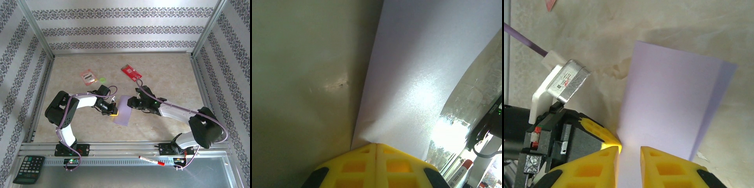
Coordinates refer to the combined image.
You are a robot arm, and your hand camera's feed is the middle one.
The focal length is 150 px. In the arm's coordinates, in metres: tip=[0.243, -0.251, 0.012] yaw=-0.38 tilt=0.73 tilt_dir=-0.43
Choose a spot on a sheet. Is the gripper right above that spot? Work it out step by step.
Sheet: pixel (420, 78)
Spot straight below the gripper: (374, 150)
Error right in the image: about 0.038 m
Error up in the image: about 0.038 m
Image right, in the arm's axes = (cos(yaw), sin(yaw)) = (cos(-0.38), sin(-0.38)) = (0.929, -0.371)
Image up, in the arm's axes = (-sin(yaw), cos(yaw)) = (0.371, 0.929)
Move = error right * image right + error up * image up = 0.038 * (0.929, -0.371) + 0.038 * (0.371, 0.929) = (0.049, 0.021) m
Goal = tip + move = (0.243, -0.251) + (0.049, 0.021) = (0.292, -0.230) m
Length of the move = sqrt(0.049^2 + 0.021^2) = 0.053 m
Lined up (within 0.02 m)? 0.053 >= 0.02, so no
